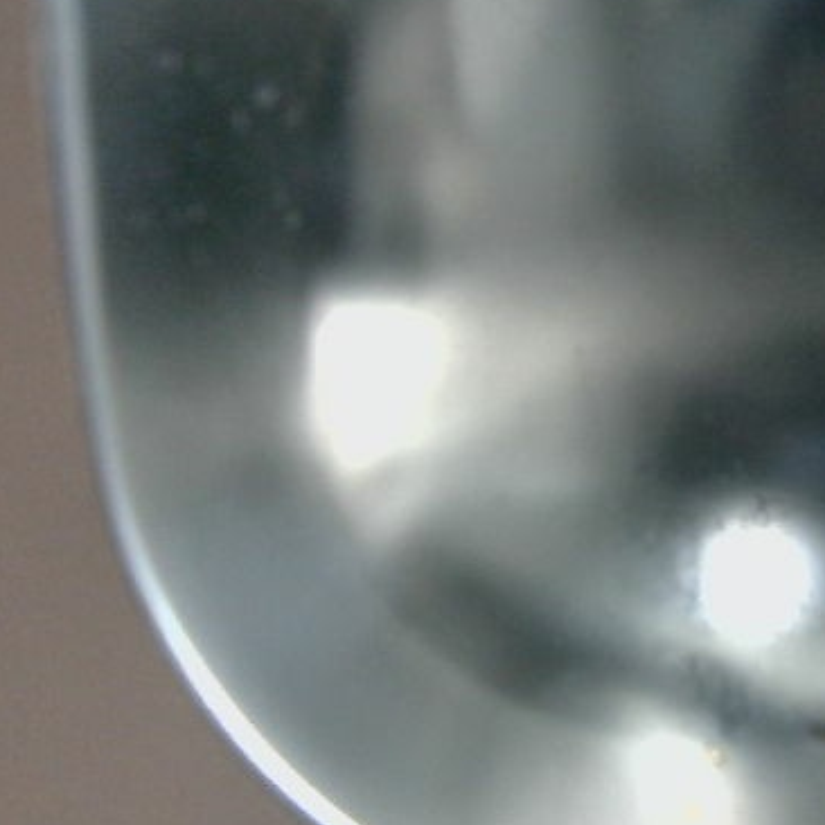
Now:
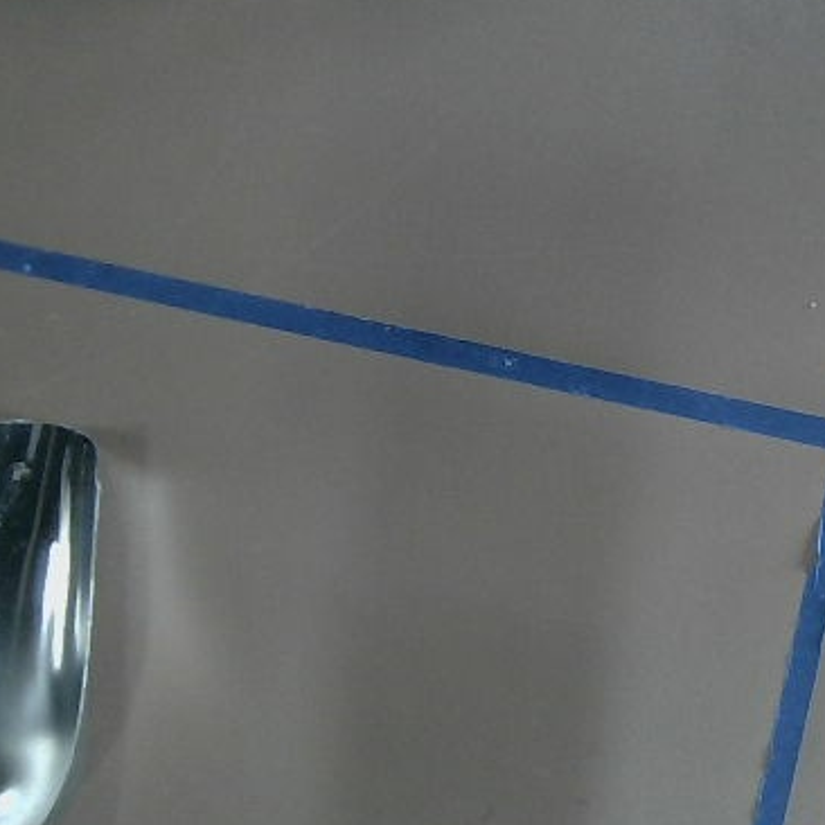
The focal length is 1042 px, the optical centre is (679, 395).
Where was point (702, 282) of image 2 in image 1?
out of view
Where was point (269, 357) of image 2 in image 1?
out of view
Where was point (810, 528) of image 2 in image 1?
out of view
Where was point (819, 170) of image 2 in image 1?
out of view
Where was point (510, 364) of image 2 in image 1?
out of view
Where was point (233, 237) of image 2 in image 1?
out of view
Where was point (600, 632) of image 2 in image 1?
out of view
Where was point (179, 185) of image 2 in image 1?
out of view
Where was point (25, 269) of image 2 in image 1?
out of view
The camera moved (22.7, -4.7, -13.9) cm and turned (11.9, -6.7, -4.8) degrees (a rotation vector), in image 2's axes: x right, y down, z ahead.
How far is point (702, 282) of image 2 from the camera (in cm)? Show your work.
Match in image 1: out of view, so can't triangulate
Depth ≈ 35.3 cm
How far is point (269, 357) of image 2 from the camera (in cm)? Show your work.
Match in image 1: out of view, so can't triangulate
Depth ≈ 35.6 cm
